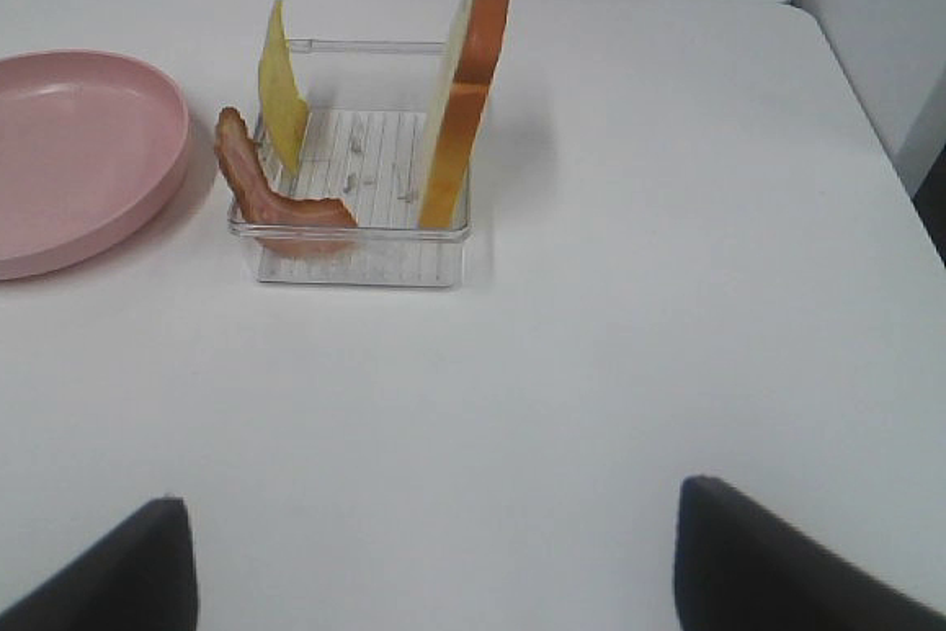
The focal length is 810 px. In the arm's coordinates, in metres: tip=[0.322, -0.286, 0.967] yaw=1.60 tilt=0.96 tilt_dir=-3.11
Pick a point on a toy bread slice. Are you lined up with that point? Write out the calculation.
Toy bread slice: at (476, 35)
Going straight down, the gripper lands: below the picture
Error right in the picture ≈ 0.031 m
Error up in the picture ≈ 0.308 m
Picture right, in the arm's axes = (cos(yaw), sin(yaw)) = (cos(1.60), sin(1.60)) = (-0.029, 1.000)
Picture up, in the arm's axes = (-sin(yaw), cos(yaw)) = (-1.000, -0.029)
Move = error right · picture right + error up · picture up = 0.031 · (-0.029, 1.000) + 0.308 · (-1.000, -0.029) = (-0.309, 0.022) m
Target = tip + move = (0.322, -0.286) + (-0.309, 0.022) = (0.013, -0.264) m
Length of the move = √((-0.309)² + 0.022²) = 0.310 m
Lined up (within 0.02 m)? 0.310 ≥ 0.02, so no
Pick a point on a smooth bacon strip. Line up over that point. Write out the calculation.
Smooth bacon strip: at (262, 205)
Going straight down, the gripper lands: below the picture
Error right in the picture ≈ -0.083 m
Error up in the picture ≈ 0.269 m
Picture right, in the arm's axes = (cos(yaw), sin(yaw)) = (cos(1.60), sin(1.60)) = (-0.029, 1.000)
Picture up, in the arm's axes = (-sin(yaw), cos(yaw)) = (-1.000, -0.029)
Move = error right · picture right + error up · picture up = -0.083 · (-0.029, 1.000) + 0.269 · (-1.000, -0.029) = (-0.267, -0.091) m
Target = tip + move = (0.322, -0.286) + (-0.267, -0.091) = (0.055, -0.377) m
Length of the move = √((-0.267)² + (-0.091)²) = 0.282 m
Lined up before the move (within 0.02 m)? 0.282 ≥ 0.02, so no
